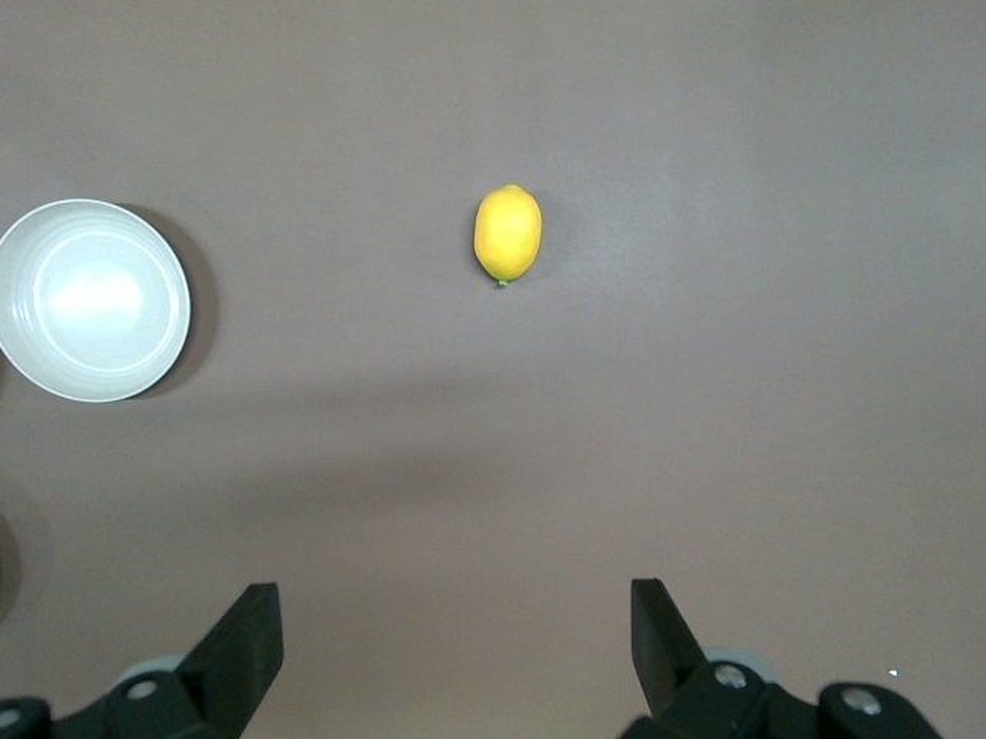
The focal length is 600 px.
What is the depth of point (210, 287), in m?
0.599
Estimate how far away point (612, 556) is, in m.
0.636
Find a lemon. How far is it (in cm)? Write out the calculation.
Pixel: (509, 219)
Opposite edges: (508, 185), (508, 282)
Span in pixels = 282 - 185 = 97 px
Actual span ≈ 8.8 cm
Depth = focal length * actual span / span in pixels = 600 * 8.8 / 97 = 54.4 cm
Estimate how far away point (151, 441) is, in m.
0.619
